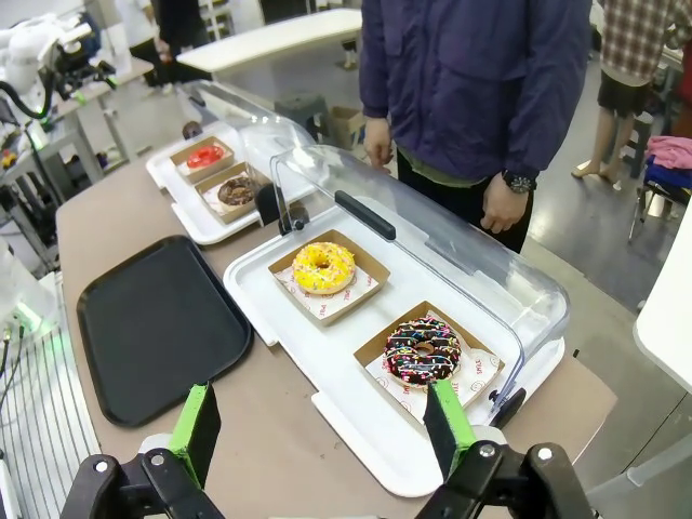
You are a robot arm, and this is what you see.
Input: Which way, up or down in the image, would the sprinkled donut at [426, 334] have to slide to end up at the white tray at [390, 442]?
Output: down
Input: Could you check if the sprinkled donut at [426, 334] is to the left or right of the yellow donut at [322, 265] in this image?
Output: right
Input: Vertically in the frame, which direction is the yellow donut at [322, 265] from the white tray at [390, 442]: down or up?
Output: up
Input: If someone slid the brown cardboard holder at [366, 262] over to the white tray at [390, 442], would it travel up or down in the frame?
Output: down
